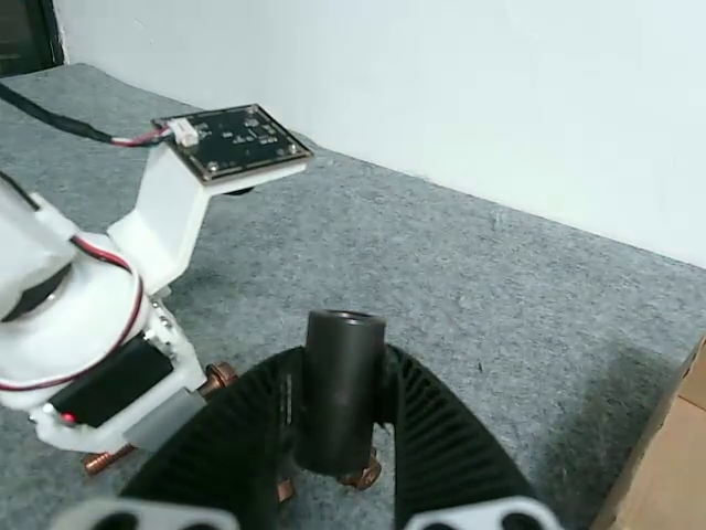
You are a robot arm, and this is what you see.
Q: How far into the scene is the sleeve near (344,343), counting from the camera? I need it in cm.
A: 11.7 centimeters
Q: I need to know which is nearer the camera, the spot at (102,41) or the spot at (205,237).
A: the spot at (205,237)
Q: Where along the depth axis is the spot at (587,370), counting from the camera? I need it in cm.
A: 29.2 centimeters
Q: How far is the spot at (386,279) from me, looking through this camera? I need it in cm.
A: 34.1 centimeters
Q: what is distance between the sleeve near (344,343) and the spot at (386,279)
I need it in cm.
A: 22.5 centimeters
Q: Calculate the distance from the spot at (640,282) to the spot at (102,41). I need it in cm.
A: 62.1 centimeters
